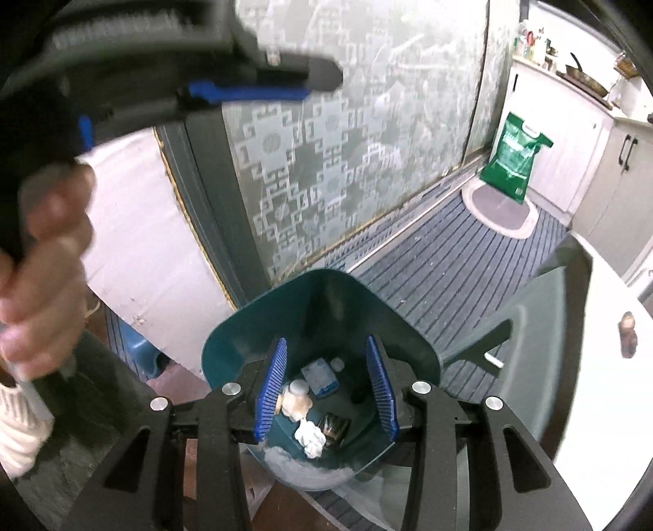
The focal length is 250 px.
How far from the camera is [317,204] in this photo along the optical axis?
0.432m

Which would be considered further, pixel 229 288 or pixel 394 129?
pixel 394 129

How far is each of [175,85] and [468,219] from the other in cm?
99.4

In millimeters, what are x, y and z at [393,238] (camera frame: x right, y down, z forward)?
(195, -106, 704)

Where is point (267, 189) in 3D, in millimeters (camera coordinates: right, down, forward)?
(-84, -123, 338)

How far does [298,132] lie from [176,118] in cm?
26.0

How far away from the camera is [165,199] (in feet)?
0.661

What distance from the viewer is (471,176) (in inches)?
39.18

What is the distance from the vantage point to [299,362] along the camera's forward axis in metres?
0.487

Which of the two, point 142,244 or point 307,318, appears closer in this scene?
point 142,244

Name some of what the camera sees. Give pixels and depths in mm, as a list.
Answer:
- teal bin [323, 294]: 359 mm

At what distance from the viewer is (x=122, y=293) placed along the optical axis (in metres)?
0.211

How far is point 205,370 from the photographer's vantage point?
0.235 metres

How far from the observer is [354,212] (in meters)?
0.529

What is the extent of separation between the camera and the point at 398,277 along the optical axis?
0.672 meters

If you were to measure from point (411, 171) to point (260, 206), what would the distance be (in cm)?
44.2

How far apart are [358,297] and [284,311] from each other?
10.5 cm

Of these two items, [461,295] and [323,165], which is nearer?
[323,165]
